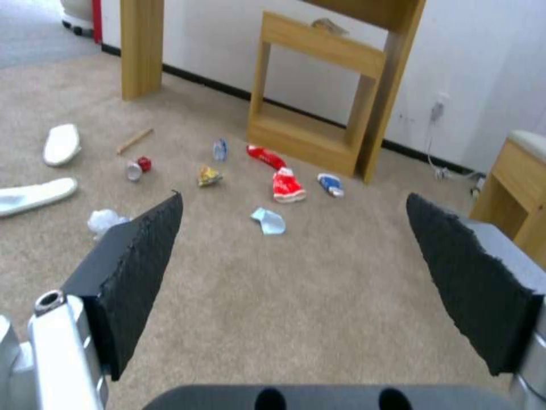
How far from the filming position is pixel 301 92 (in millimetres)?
1930

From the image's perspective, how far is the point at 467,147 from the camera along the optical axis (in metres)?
1.92

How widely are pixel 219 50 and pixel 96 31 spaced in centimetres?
101.6

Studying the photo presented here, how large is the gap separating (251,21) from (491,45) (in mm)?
1552

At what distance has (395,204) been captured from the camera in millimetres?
1331

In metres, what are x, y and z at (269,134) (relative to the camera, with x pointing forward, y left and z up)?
(1.400, 0.023, 0.268)

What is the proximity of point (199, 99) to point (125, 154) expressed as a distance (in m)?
0.80

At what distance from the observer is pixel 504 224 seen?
1.17m

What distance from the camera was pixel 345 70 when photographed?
6.045 ft

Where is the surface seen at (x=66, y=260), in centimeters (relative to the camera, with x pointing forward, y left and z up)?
(65.2, 50.5, -10.3)

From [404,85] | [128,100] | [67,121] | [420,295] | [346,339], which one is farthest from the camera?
[404,85]

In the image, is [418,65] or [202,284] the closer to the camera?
[202,284]

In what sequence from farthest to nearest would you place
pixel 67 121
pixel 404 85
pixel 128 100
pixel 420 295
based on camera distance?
pixel 404 85 > pixel 128 100 > pixel 67 121 > pixel 420 295

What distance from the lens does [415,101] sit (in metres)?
1.87

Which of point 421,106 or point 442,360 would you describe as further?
point 421,106

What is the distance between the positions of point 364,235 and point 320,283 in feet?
1.12

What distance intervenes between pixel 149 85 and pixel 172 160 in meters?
0.75

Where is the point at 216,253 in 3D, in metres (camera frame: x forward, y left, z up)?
(0.800, 0.167, -0.108)

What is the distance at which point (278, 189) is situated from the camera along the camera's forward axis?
107.7 cm

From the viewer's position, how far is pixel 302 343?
0.65 m

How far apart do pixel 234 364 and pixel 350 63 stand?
1108 mm

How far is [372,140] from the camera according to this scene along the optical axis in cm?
137.8

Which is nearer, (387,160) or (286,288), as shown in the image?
(286,288)
